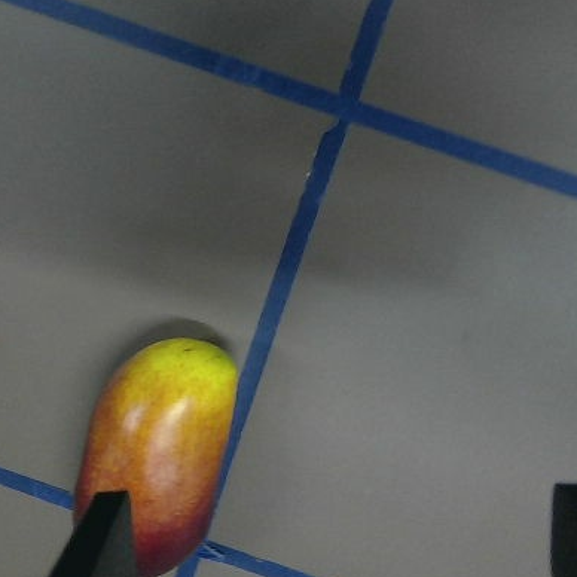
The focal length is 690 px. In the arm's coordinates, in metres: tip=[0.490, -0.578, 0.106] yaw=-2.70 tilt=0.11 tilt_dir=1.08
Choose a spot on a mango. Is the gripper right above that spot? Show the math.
Mango: pixel (158, 430)
Going straight down, the gripper lands at: (344, 328)
Offset right in the image: about -0.078 m
Offset up in the image: about -0.036 m
Image right, in the arm's axes = (cos(yaw), sin(yaw)) = (cos(-2.70), sin(-2.70)) = (-0.904, -0.427)
Image up, in the arm's axes = (-sin(yaw), cos(yaw)) = (0.427, -0.904)
Move = offset right * image right + offset up * image up = -0.078 * (-0.904, -0.427) + (-0.036) * (0.427, -0.904) = (0.055, 0.066) m
New position = tip + move = (0.490, -0.578) + (0.055, 0.066) = (0.545, -0.512) m
Distance to move = sqrt(0.055^2 + 0.066^2) = 0.086 m
Lined up (within 0.02 m)? 0.086 >= 0.02, so no
